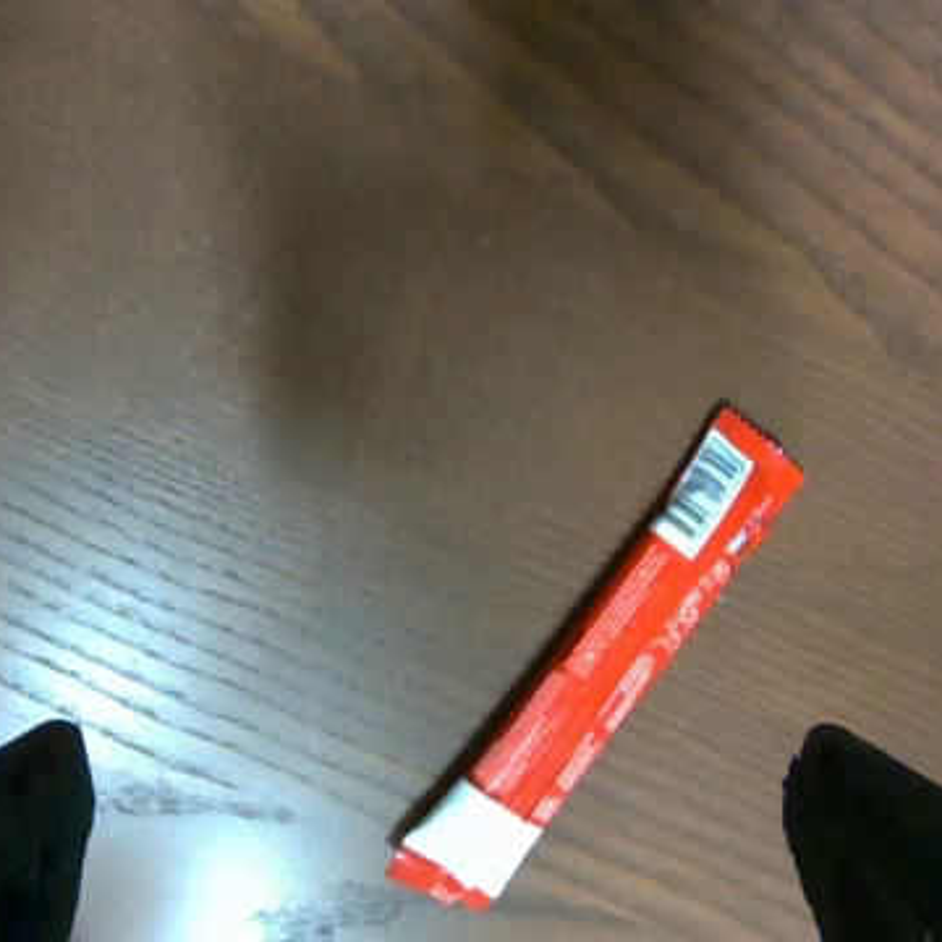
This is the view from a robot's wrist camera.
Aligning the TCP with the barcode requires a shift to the right.
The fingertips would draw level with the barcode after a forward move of 13.6 cm.
